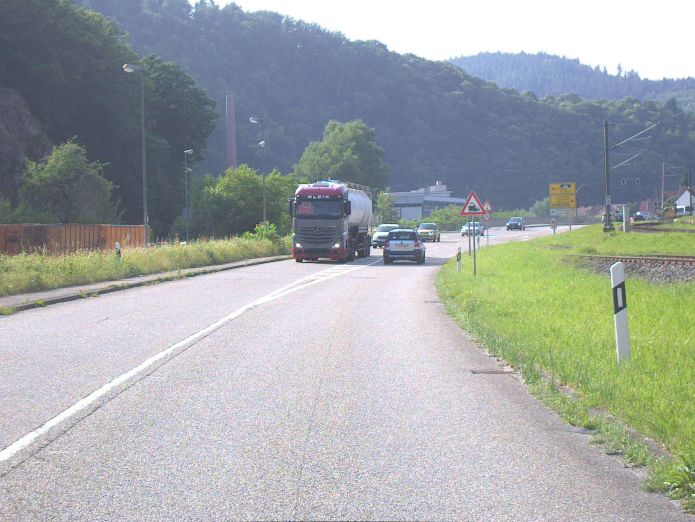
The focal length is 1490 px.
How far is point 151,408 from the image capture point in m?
13.0

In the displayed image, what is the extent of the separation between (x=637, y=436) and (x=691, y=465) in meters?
1.94

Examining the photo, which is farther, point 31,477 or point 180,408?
point 180,408

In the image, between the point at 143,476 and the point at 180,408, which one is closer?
the point at 143,476

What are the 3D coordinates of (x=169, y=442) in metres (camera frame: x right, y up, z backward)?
(-1.32, -1.33, -10.97)

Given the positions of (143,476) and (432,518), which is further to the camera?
(143,476)

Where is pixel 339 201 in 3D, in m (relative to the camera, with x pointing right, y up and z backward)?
(-0.39, 2.87, -72.43)

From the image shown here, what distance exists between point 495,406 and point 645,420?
2.36 metres

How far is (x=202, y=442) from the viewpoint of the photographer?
11.0 m

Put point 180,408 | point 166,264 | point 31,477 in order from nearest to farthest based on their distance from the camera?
point 31,477 → point 180,408 → point 166,264

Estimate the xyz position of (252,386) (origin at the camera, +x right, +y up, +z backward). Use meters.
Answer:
(-0.96, -1.25, -15.03)

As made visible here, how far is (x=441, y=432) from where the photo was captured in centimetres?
1151

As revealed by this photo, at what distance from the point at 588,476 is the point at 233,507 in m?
2.44

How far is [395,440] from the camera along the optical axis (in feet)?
36.9

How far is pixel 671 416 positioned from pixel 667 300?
47.7 ft

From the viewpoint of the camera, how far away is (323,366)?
17186 millimetres

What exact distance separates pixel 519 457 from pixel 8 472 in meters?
3.45

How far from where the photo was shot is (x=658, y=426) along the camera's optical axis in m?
10.7

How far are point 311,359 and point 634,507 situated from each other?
993 cm

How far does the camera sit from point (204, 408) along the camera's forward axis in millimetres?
13123

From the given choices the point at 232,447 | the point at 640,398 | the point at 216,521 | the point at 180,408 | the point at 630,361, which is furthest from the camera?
the point at 630,361

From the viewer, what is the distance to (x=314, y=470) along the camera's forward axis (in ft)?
31.9

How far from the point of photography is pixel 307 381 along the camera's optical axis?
50.5ft
